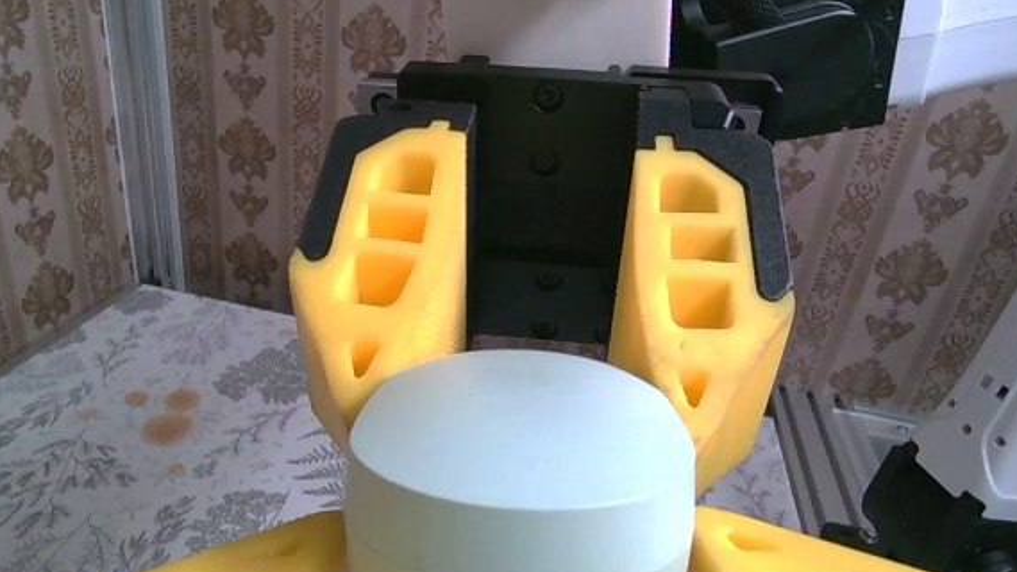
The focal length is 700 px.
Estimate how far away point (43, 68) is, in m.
0.64
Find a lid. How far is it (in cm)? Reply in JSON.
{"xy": [515, 471], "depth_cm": 6.6}
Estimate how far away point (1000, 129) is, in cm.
61.3
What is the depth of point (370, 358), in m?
0.10
